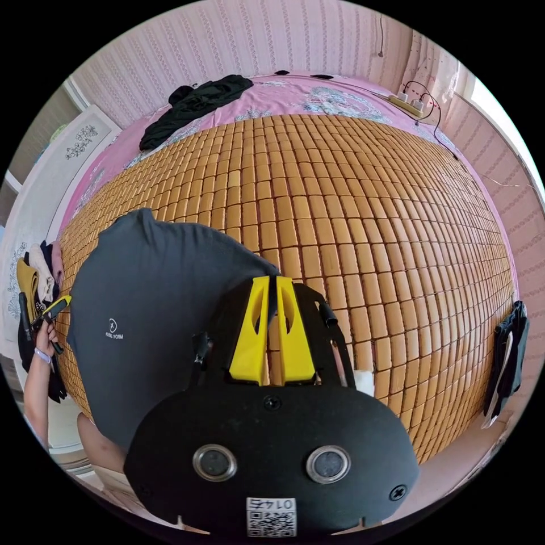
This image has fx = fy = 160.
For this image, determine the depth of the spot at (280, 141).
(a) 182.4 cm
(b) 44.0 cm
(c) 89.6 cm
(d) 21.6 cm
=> (d)
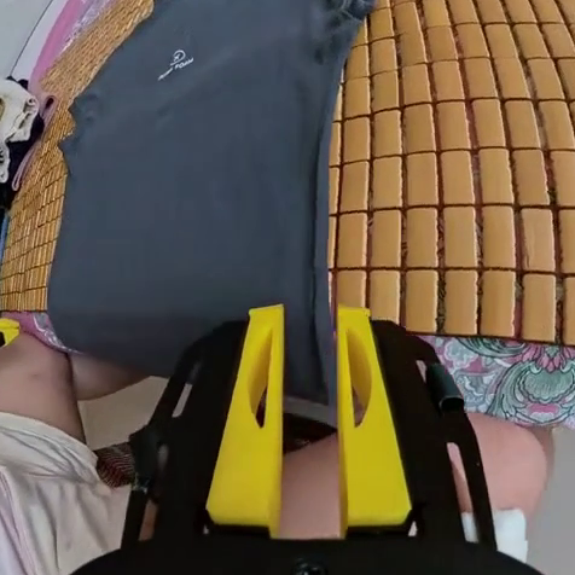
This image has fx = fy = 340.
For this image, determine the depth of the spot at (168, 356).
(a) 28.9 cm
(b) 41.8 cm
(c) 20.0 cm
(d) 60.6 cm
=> (a)
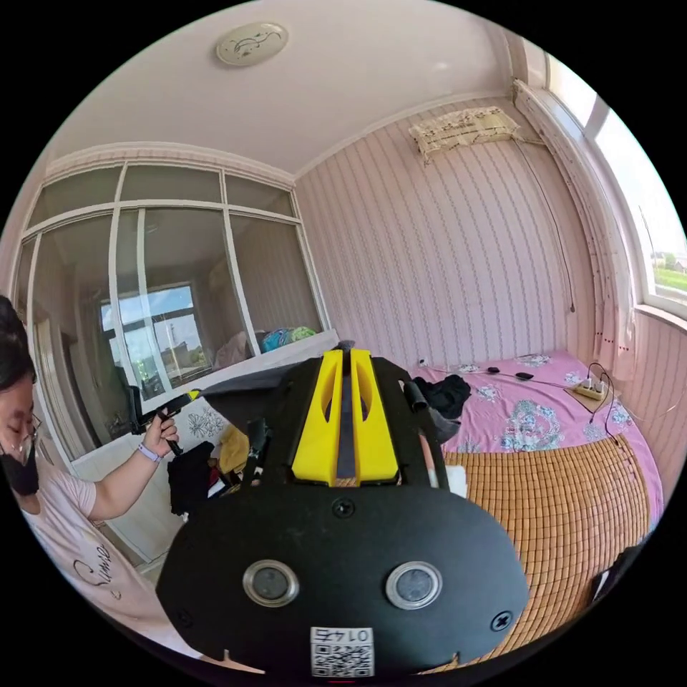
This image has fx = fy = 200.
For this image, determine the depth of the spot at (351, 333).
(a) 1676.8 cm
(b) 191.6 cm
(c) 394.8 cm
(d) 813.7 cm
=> (b)
